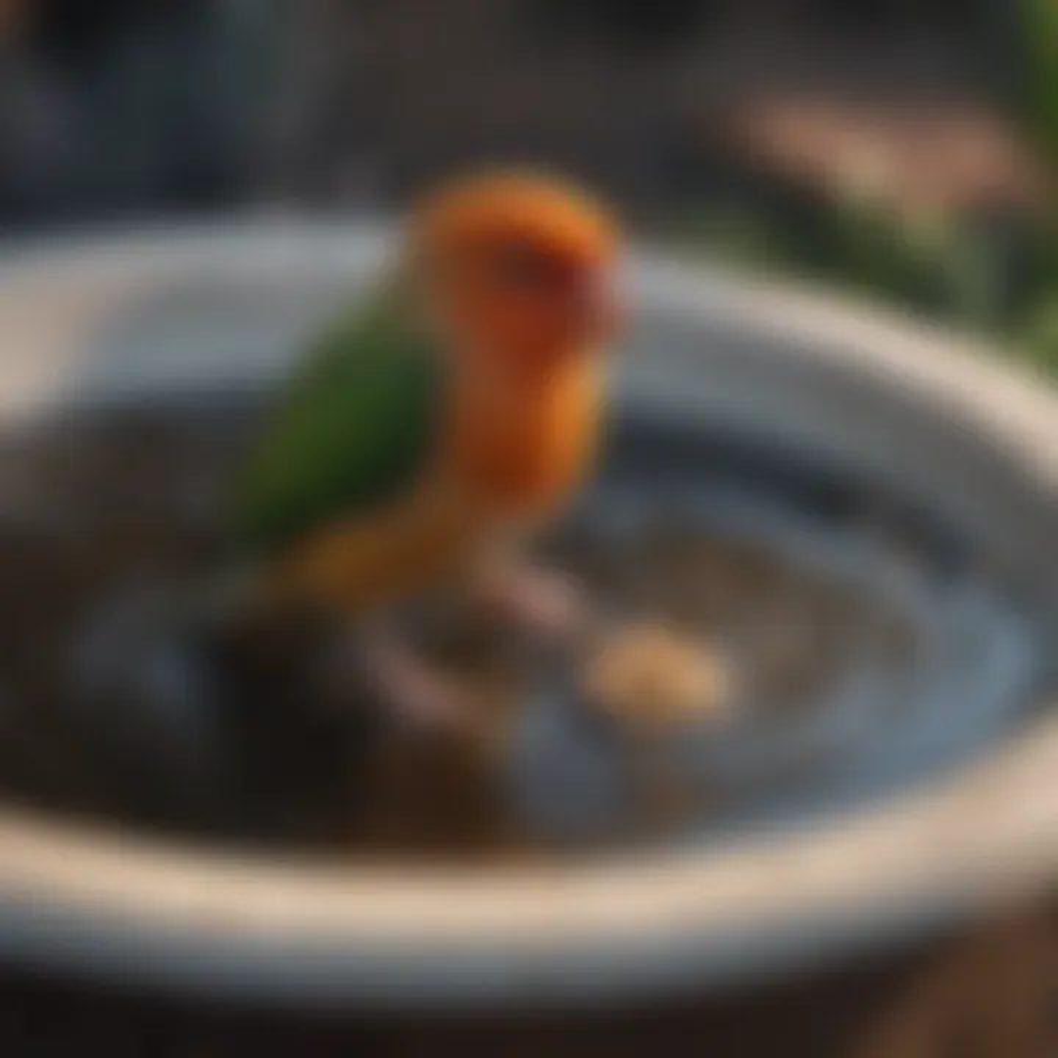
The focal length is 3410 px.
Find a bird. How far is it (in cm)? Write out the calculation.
Location: (443, 416)
Edge pixels: (341, 614), (566, 182)
Size in pixels = √((566 - 341)² + (614 - 182)²) = 487 px
Actual size ≈ 11.5 cm
Distance = focal length · actual size / size in pixels = 3410 · 11.5 / 487 = 80.5 cm
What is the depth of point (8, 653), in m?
0.814
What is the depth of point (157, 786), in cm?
77.7
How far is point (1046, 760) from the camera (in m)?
0.783
